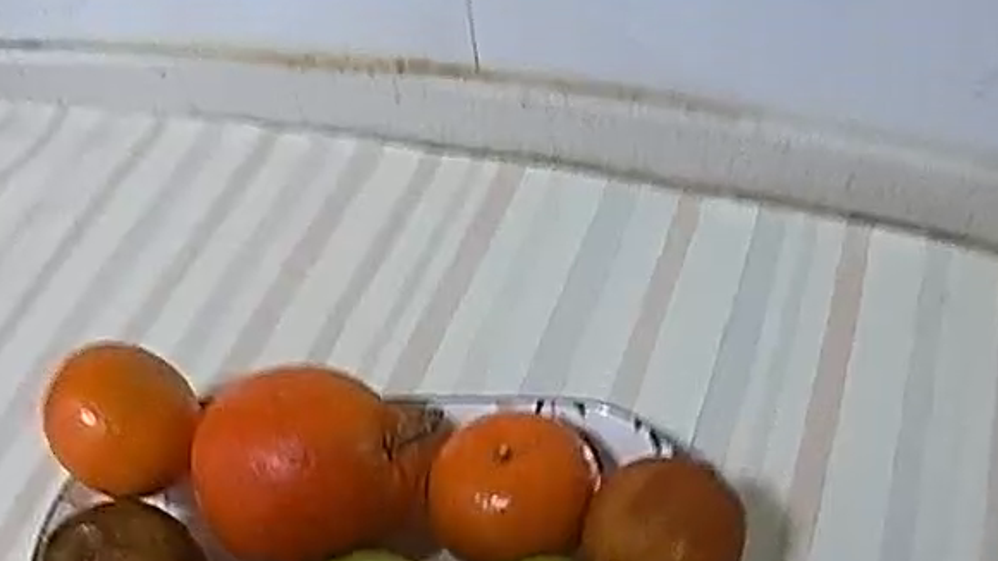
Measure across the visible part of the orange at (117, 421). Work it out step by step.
True span: about 5.6 cm
Endpoints: (99, 491), (137, 348)
Apparent span = sqrt((137 - 99)^2 + (491 - 348)^2) = 148 px
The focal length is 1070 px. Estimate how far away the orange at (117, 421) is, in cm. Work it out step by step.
Distance from the camera = focal length * true span / apparent span = 1070 * 5.6 / 148 = 40.5 cm
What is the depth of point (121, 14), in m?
0.562
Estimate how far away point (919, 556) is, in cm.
39.5
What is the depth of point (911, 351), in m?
0.454
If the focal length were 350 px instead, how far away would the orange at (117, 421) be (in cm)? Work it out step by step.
Distance from the camera = focal length * true span / apparent span = 350 * 5.6 / 148 = 13.2 cm
